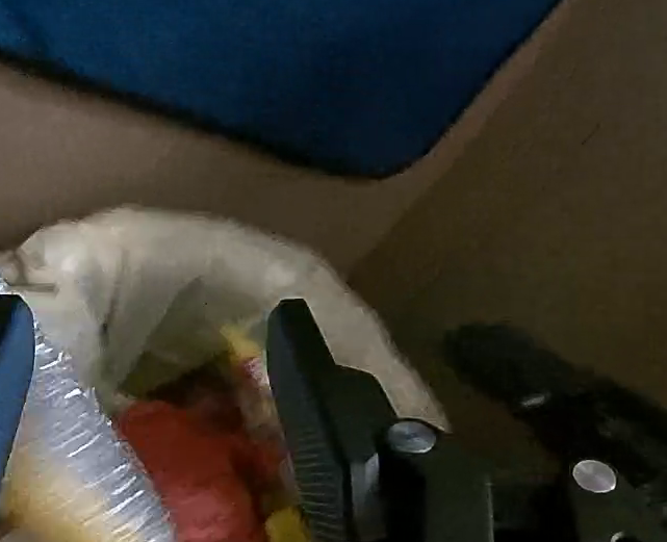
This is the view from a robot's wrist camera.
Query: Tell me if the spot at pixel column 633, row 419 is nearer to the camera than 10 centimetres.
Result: no
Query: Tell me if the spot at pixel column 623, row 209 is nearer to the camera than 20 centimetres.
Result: no
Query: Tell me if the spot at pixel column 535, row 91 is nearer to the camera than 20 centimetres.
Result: no
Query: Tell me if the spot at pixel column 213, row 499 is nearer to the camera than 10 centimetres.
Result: no
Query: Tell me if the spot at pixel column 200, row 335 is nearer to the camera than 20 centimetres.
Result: no
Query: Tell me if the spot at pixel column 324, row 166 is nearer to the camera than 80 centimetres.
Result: yes
